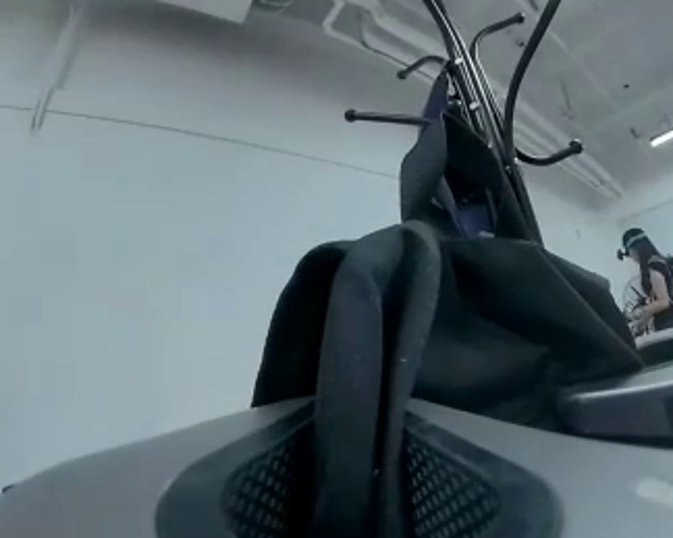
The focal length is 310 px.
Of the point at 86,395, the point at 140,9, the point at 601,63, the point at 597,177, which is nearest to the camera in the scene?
the point at 86,395

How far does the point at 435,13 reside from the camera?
0.39 m

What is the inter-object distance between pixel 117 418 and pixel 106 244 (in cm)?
63.8

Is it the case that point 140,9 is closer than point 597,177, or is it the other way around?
point 140,9

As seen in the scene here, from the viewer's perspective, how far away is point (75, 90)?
40.84 inches

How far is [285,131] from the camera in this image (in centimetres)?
154.4

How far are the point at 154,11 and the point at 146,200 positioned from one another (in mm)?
1176

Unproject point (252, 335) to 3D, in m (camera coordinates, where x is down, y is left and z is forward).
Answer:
(0.273, 0.342, 1.248)

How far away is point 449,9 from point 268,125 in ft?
5.96

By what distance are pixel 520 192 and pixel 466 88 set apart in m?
0.18

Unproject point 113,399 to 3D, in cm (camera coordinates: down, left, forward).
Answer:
(47.2, 78.2, 93.7)

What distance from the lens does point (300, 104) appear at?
5.340ft

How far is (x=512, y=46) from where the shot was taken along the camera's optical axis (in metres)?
2.32

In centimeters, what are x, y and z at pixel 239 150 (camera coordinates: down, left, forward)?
(-56.1, 46.3, 139.3)

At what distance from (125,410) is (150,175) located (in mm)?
919

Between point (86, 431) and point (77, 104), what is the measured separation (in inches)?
51.87

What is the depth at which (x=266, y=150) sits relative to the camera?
1466mm

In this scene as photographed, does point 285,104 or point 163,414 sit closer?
point 163,414

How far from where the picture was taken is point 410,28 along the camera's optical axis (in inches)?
55.60

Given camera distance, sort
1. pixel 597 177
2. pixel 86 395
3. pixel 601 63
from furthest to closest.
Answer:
pixel 597 177, pixel 601 63, pixel 86 395

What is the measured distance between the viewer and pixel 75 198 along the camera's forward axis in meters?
1.00

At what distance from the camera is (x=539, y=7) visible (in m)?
1.37

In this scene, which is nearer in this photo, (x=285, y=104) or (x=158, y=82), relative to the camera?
(x=158, y=82)
